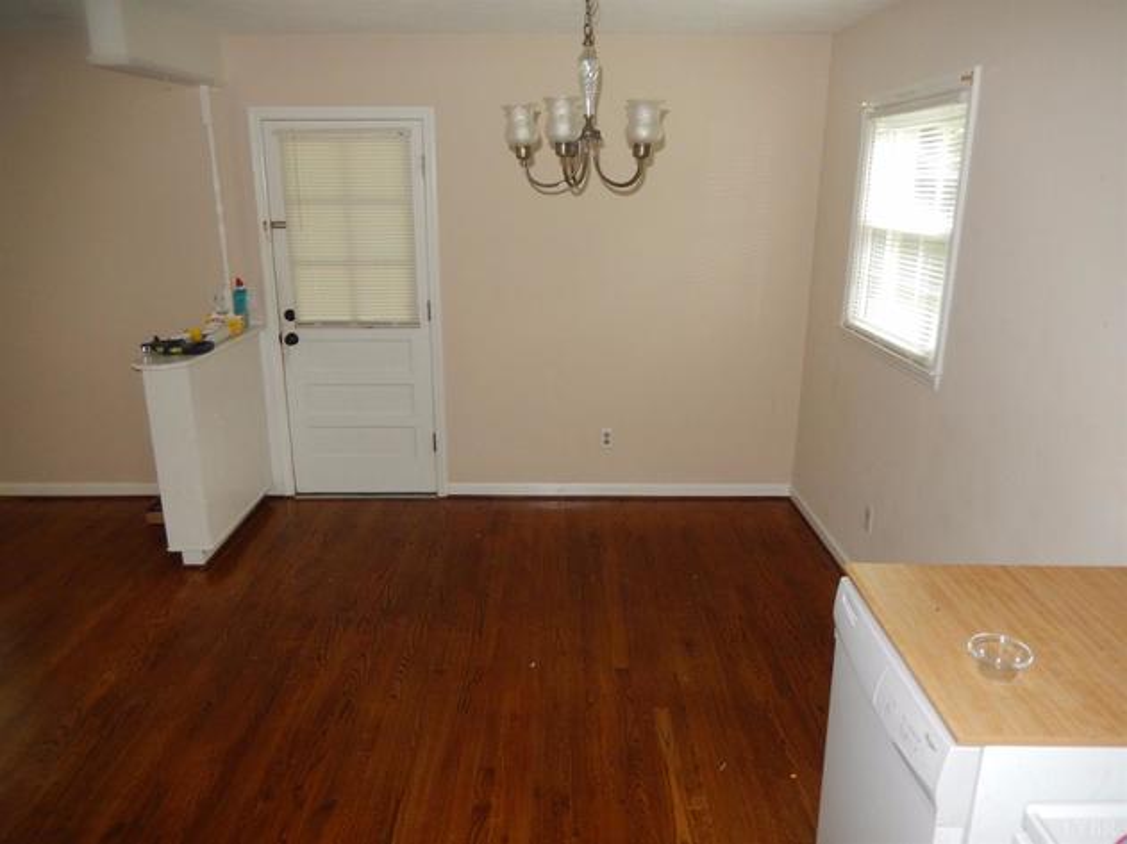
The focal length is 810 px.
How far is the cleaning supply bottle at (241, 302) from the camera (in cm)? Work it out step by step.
Endpoints: (240, 278), (243, 327)
Actual span ~ 26.3 cm
Span in pixels = sqrt((243 - 240)**2 + (327 - 278)**2) = 49 px
Distance from the camera = focal length * actual span / span in pixels = 810 * 26.3 / 49 = 434.8 cm
